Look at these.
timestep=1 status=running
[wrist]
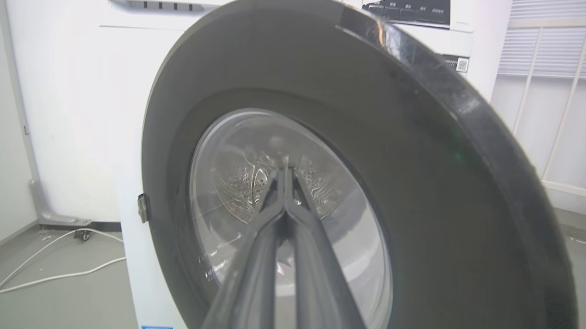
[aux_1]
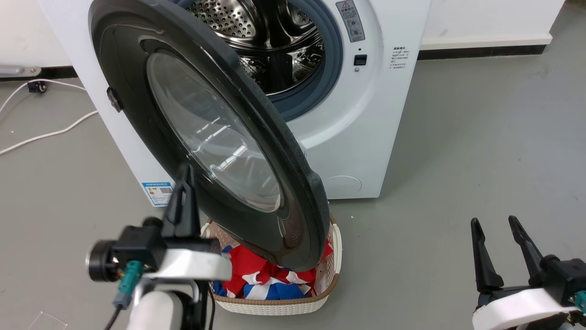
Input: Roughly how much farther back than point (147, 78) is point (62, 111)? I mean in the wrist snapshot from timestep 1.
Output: The depth gap between point (147, 78) and the farther point (62, 111) is 20.2 in.
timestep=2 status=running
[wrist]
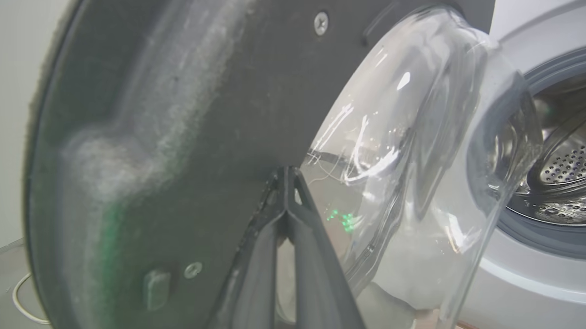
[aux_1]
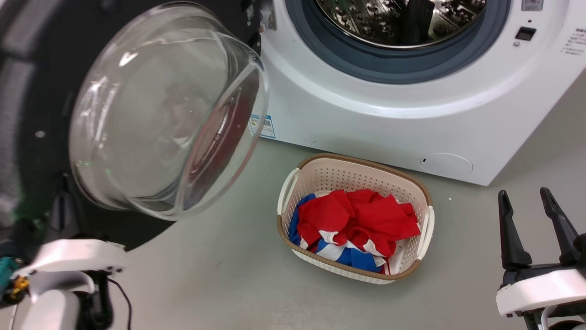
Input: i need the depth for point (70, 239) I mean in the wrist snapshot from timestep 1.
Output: The image puts point (70, 239) at a depth of 39.5 in.
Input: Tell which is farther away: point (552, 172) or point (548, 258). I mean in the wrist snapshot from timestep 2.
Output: Of point (552, 172) and point (548, 258), the one sitting further away is point (552, 172).
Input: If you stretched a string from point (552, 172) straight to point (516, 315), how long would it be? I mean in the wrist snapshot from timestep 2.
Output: The real-world distance between point (552, 172) and point (516, 315) is approximately 16.5 in.
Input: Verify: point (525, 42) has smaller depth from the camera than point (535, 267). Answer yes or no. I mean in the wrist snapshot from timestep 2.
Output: Yes.
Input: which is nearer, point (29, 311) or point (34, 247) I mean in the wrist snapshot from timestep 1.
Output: Measured from the camera, the closer of point (29, 311) and point (34, 247) is point (29, 311).
